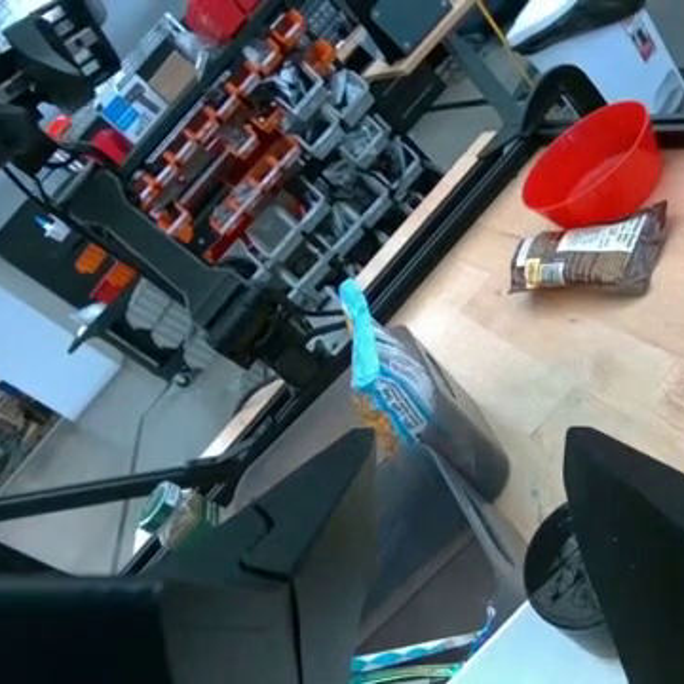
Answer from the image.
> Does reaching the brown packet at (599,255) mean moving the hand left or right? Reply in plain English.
The lateral correction needed for the brown packet at (599,255) is to the right.
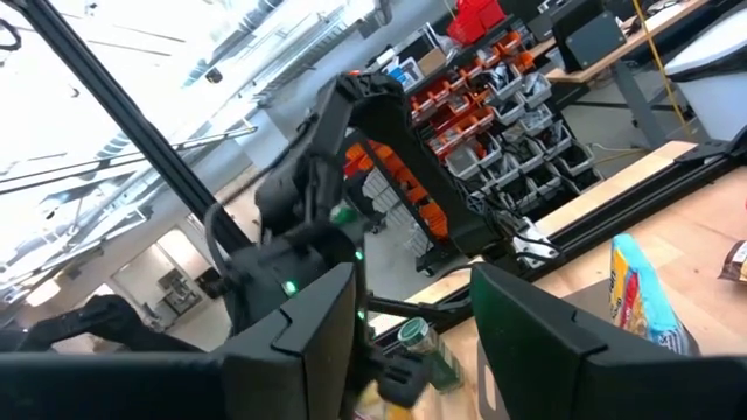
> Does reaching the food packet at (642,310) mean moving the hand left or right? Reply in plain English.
The lateral correction needed for the food packet at (642,310) is to the right.
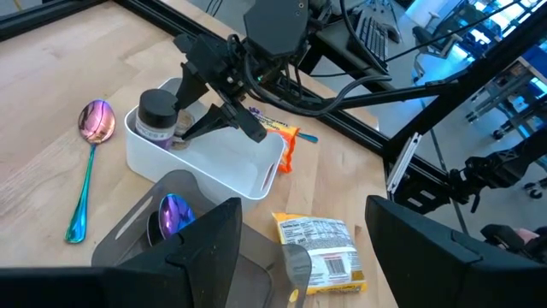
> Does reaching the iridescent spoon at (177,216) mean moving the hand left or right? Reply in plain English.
The lateral correction needed for the iridescent spoon at (177,216) is to the left.
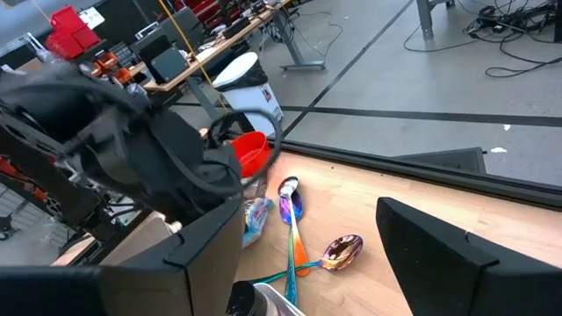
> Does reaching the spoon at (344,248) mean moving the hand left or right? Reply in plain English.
The lateral correction needed for the spoon at (344,248) is to the right.
